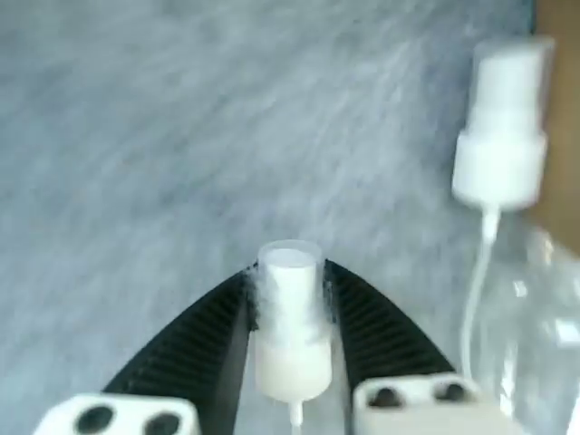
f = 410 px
> please estimate depth for pixel (383,59)
Answer in cm. Number only.
11.0
> please estimate depth for pixel (154,126)
Answer in cm. Number only.
12.0
> please estimate depth for pixel (199,417)
Answer in cm. Number only.
7.6
> please estimate depth for pixel (535,328)
Answer in cm. Number only.
15.5
> please estimate depth for pixel (385,191)
Answer in cm. Number only.
12.9
